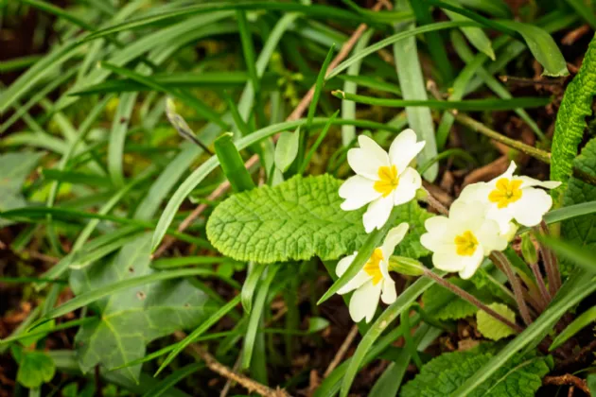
How far is the blade of grass curved over leaf at (214, 164) from where the picture was taken (cm)? Tell me briefly.
Roughly 29.6 centimetres.
What distance separates the blade of grass curved over leaf at (214, 164) from the grass blade at (199, 331) (cm)? Tell me briefly.
They're about 5.4 centimetres apart.
